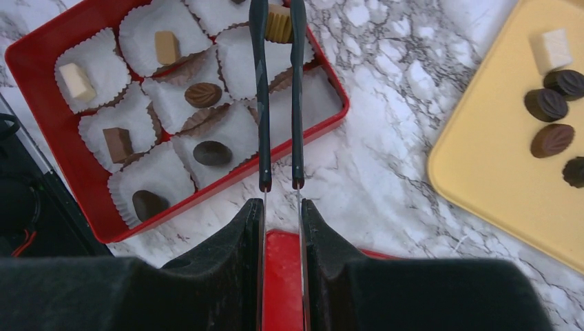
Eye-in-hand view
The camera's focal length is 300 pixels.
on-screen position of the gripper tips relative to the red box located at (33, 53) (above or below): Below.
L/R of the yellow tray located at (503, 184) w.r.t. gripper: Right.
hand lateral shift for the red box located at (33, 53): 9.4 in to the left.
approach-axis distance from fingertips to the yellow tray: 3.4 in.
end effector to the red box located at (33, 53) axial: 7.0 in.
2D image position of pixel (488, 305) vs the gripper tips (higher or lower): Lower.
